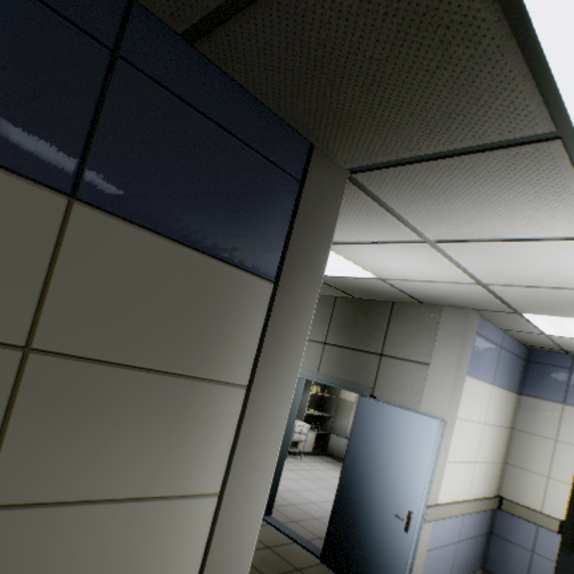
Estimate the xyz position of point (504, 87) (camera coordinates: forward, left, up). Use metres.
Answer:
(1.45, -0.69, 0.63)

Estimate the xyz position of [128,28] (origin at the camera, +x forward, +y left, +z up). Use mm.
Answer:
(1490, 533, 854)

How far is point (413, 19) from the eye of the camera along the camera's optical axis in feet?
4.22

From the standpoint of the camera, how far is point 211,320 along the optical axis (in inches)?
69.9

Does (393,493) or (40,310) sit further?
(393,493)

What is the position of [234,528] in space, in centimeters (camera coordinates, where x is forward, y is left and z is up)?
(188, 25, -113)

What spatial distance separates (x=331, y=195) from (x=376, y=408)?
3400mm

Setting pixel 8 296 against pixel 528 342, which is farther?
pixel 528 342

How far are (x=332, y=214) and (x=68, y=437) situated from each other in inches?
61.3

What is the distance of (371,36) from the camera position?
54.5 inches

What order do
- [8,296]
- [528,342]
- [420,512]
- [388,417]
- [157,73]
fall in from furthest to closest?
[528,342] > [388,417] > [420,512] > [157,73] > [8,296]

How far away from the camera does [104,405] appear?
147 cm

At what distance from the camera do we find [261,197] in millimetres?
1927

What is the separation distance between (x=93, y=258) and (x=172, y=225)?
1.06 ft

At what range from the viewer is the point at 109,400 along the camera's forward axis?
4.86ft

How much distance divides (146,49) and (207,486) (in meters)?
1.73

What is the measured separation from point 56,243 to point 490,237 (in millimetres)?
2356

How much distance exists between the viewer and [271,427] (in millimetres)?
2010

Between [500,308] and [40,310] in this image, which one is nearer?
[40,310]

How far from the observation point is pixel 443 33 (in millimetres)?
1310

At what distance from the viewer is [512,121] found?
1598 mm

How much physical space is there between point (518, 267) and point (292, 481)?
21.0 feet

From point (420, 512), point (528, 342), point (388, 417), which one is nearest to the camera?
point (420, 512)
